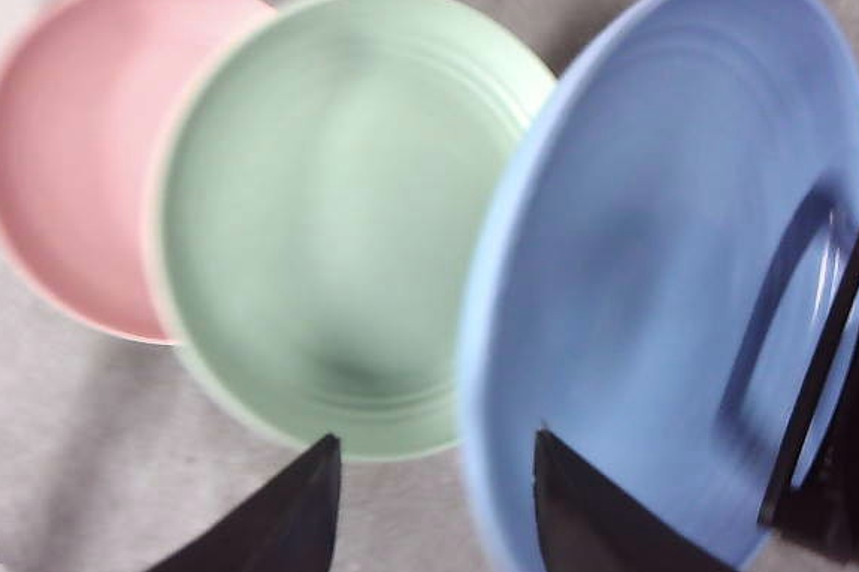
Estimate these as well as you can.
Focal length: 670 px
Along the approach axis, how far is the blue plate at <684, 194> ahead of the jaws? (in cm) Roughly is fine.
11
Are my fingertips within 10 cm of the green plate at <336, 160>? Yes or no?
no
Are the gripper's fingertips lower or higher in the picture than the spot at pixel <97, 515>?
higher
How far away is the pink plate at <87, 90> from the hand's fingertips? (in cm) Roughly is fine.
35
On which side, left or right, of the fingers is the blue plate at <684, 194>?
right
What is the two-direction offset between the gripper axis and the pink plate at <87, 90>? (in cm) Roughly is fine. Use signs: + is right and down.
[-19, -4]
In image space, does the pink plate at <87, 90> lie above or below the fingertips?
above
